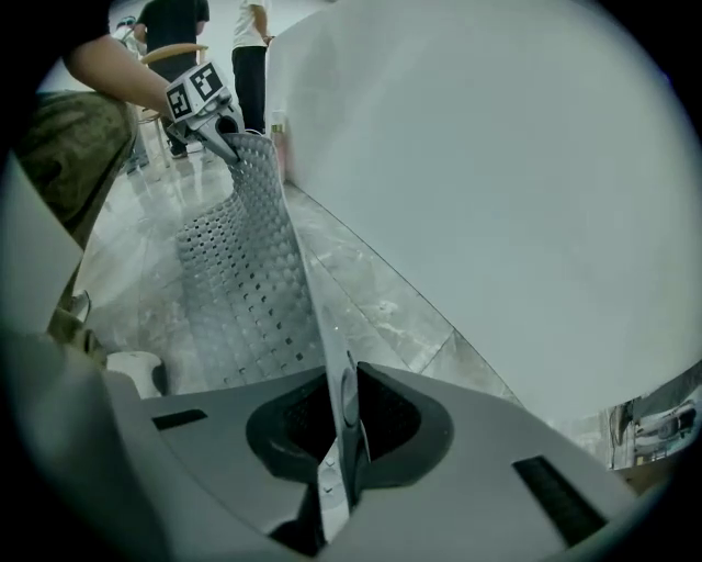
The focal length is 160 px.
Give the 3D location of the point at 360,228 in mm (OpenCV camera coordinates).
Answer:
(16, -129, 411)

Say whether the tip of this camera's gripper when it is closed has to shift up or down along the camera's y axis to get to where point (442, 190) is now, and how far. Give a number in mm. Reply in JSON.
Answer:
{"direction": "up", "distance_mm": 194}

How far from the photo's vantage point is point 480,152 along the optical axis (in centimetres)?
15.7

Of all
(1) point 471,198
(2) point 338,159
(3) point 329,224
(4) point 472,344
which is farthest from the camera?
(3) point 329,224

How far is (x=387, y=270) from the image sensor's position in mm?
381

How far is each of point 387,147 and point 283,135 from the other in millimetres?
445

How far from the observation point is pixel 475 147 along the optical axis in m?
0.159

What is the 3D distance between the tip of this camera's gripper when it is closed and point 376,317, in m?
0.202

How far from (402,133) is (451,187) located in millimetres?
126

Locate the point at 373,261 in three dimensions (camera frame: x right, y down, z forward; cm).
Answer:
(4.7, -4.2, 39.0)

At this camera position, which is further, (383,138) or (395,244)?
(395,244)

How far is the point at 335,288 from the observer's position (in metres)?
0.323

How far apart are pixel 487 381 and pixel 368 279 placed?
0.340 meters

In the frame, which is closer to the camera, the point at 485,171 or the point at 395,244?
the point at 485,171

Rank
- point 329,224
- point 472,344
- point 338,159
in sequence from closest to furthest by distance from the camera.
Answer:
point 472,344 < point 338,159 < point 329,224

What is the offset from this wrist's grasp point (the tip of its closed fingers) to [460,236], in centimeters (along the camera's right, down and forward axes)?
(18.1, -12.3, 13.3)

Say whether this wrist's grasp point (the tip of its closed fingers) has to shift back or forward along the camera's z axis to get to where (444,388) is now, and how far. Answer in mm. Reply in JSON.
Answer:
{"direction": "back", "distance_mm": 41}

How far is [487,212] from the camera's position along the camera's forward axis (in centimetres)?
19.1

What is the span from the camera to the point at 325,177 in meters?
0.417

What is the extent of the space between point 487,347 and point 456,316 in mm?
93

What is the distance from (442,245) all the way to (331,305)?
0.227m

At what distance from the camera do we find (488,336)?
260mm

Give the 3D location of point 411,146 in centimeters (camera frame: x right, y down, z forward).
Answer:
(9.6, -22.0, 22.3)

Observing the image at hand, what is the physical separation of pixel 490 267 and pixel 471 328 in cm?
13.8

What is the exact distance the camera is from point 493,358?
0.868 feet

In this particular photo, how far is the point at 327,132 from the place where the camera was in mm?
329

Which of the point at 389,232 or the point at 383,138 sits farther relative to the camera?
the point at 389,232
